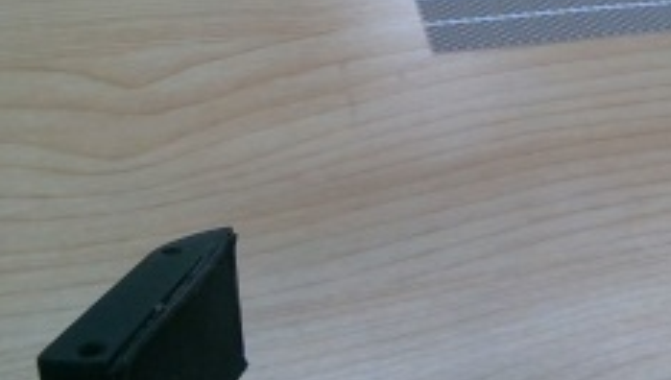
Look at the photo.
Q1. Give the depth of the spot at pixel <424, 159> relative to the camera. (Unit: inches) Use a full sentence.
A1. The spot at pixel <424, 159> sits 6.3 inches from the camera.

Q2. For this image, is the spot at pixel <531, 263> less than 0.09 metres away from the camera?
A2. No

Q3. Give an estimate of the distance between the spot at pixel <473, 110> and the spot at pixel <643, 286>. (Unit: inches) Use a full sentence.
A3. The segment joining the spot at pixel <473, 110> and the spot at pixel <643, 286> has a length of 2.6 inches.

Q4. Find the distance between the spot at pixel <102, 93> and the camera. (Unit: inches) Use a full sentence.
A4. From the viewpoint of this photo, the spot at pixel <102, 93> is 7.1 inches away.

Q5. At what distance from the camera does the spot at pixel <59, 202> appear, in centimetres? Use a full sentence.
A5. From the viewpoint of this photo, the spot at pixel <59, 202> is 15.8 centimetres away.

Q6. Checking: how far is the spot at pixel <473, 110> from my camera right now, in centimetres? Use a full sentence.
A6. Measured from the camera, the spot at pixel <473, 110> is 17.0 centimetres away.

